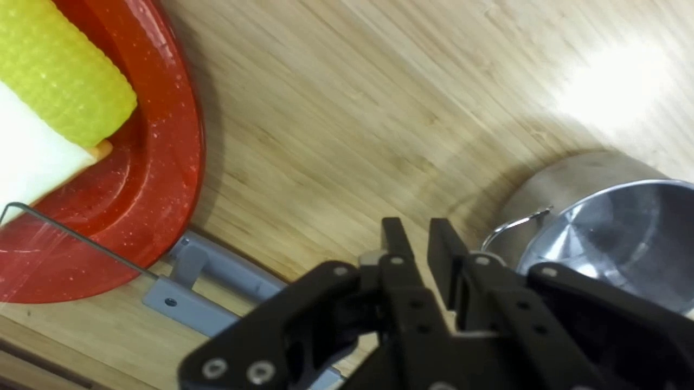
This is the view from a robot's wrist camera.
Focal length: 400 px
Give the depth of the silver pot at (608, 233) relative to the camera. 276 mm
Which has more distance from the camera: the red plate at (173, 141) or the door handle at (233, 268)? the door handle
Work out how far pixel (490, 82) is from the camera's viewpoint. 230 mm
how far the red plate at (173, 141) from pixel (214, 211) 59 mm
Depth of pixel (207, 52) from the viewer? 220 mm
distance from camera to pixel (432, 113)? 240 mm
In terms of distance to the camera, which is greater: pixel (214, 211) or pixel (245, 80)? pixel (214, 211)
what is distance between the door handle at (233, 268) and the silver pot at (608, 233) 259 mm
